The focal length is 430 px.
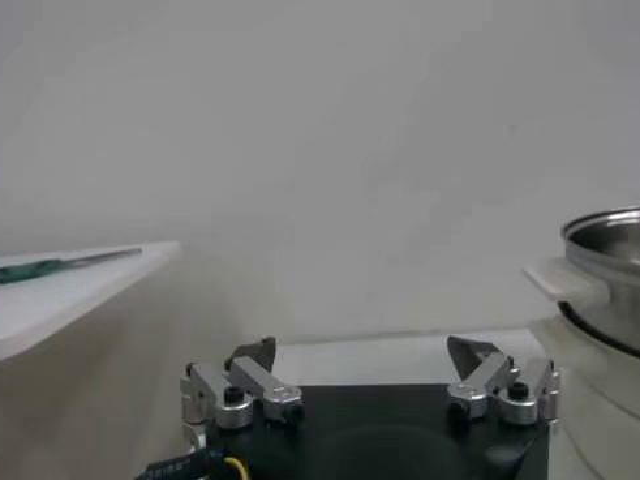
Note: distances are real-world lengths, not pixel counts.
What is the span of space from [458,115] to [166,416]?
0.740 meters

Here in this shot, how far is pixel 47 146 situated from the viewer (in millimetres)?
704

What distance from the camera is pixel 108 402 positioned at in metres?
0.820

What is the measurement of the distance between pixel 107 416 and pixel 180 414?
0.146 m

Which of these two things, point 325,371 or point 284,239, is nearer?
point 325,371

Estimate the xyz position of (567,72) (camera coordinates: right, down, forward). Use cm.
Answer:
(35.9, -24.2, 60.1)

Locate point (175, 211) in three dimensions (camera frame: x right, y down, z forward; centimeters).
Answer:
(-23.5, -4.6, 71.1)

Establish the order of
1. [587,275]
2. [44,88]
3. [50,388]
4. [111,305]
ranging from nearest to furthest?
[587,275] < [44,88] < [111,305] < [50,388]

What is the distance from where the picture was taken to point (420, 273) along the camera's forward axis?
69.6cm

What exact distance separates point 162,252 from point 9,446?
24.13 inches

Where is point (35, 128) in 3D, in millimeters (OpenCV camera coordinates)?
(-451, -177, 698)

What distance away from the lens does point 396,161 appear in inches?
25.81

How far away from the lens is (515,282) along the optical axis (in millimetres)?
683

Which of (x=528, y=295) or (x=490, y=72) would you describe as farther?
(x=528, y=295)

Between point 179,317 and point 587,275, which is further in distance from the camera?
point 179,317

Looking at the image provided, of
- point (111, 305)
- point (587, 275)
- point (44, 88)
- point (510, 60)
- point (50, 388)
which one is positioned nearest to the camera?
point (587, 275)

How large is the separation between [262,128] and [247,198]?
11.3cm

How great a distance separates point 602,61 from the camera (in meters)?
0.593

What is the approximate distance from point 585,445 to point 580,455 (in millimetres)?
33

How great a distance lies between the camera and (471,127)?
632 millimetres

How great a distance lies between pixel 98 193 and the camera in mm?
716

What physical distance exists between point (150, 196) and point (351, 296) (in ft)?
1.205

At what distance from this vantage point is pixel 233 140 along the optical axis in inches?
26.46
